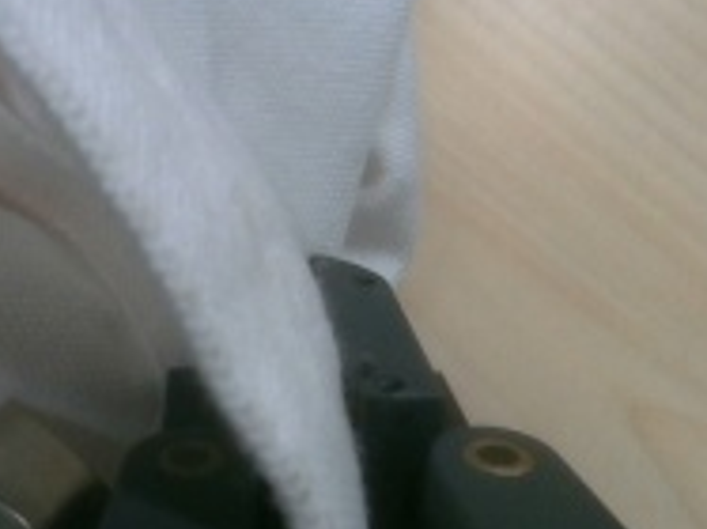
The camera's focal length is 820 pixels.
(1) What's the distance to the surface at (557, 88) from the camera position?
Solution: 160 millimeters
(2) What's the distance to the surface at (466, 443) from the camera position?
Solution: 74 millimeters
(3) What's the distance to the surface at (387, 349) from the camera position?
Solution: 85 millimeters
